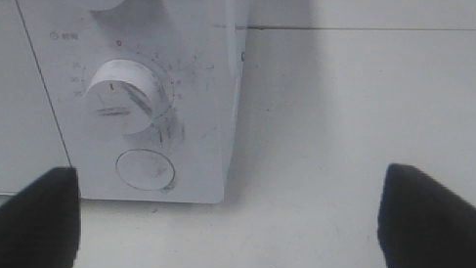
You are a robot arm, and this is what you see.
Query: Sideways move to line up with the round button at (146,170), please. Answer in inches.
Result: 1.9 in to the left
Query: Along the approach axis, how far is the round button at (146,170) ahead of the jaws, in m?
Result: approximately 0.154 m
